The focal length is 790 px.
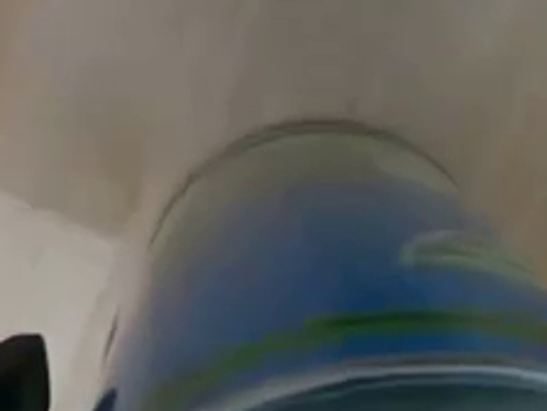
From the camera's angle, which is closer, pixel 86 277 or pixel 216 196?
pixel 216 196

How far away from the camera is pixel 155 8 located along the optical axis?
0.139 meters

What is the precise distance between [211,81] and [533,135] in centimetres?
6.0

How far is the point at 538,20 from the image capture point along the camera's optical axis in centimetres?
14.1

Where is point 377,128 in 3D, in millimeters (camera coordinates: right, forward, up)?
(19, 146, 14)

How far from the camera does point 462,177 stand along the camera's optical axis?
5.82 inches

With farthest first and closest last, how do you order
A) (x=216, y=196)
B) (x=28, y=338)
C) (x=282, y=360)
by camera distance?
1. (x=216, y=196)
2. (x=28, y=338)
3. (x=282, y=360)

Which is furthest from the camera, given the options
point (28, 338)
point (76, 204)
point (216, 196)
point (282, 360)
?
point (76, 204)

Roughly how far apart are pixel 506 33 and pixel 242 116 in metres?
0.049

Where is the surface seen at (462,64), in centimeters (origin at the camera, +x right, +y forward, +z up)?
(3.4, 14.3, 2.5)

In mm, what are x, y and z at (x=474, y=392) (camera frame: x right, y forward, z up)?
(16, 63, -15)

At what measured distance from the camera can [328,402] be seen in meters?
0.063

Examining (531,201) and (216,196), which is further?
(531,201)

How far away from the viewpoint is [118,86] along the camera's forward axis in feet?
0.467

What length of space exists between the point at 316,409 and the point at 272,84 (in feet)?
0.291

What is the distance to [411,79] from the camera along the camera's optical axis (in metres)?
0.143

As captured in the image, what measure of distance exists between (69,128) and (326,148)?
47mm

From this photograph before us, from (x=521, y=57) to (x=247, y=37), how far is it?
4.9 centimetres

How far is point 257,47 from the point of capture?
5.56 inches

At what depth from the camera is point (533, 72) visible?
14.4cm

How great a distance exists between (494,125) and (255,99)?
0.145ft

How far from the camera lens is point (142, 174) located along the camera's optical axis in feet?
0.482

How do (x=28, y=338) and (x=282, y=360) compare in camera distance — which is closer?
(x=282, y=360)
